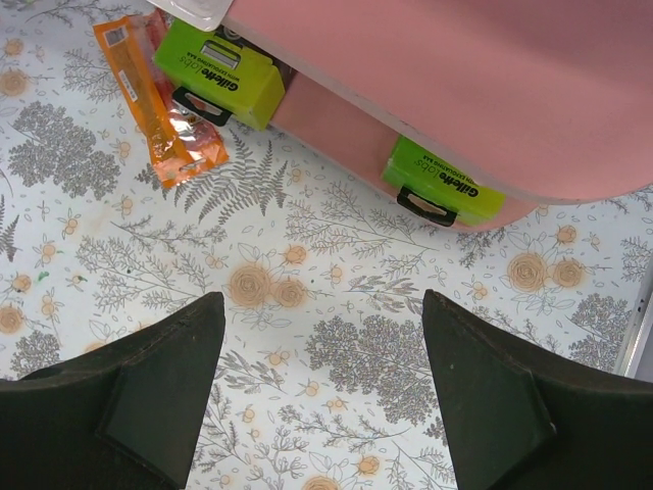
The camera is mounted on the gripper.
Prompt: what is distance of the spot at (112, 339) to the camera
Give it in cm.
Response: 40.5 cm

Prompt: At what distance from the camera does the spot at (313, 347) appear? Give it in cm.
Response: 40.1 cm

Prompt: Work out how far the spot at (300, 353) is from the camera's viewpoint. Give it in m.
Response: 0.401 m

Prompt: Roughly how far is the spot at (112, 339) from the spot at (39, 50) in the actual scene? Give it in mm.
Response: 317 mm

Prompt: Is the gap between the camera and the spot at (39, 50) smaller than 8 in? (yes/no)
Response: No

